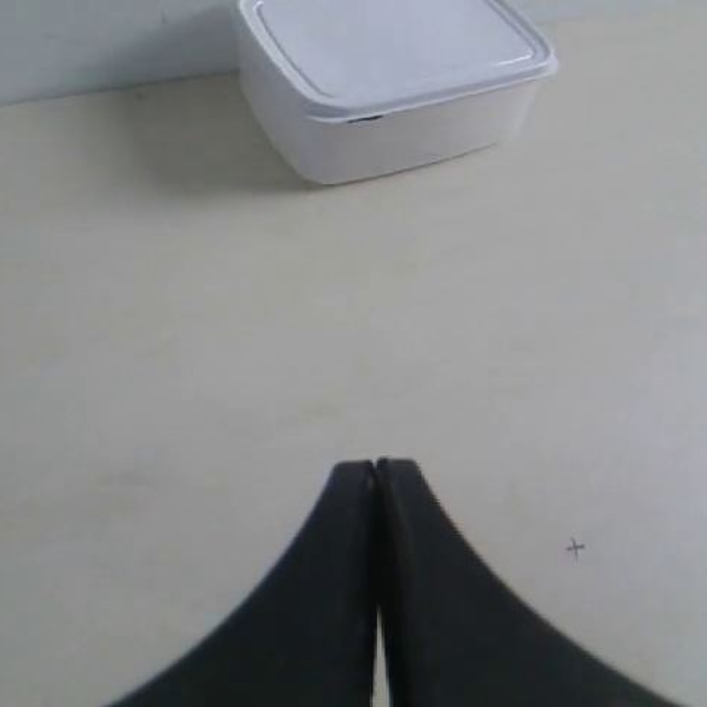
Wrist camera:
### how to center the jaws on the white container at pixel (364, 89)? left or right, up or down, how much
left 0.003 m, up 0.050 m

